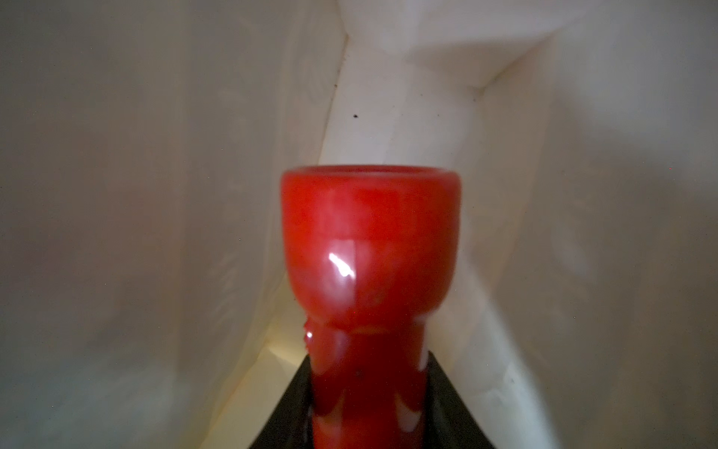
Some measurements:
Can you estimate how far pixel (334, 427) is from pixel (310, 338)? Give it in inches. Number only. 0.9
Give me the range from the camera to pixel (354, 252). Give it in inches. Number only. 2.2
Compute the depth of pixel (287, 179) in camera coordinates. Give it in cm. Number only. 6.6
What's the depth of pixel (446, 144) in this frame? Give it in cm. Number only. 21.2
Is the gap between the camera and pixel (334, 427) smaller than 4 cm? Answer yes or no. no
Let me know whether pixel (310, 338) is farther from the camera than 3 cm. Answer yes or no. yes
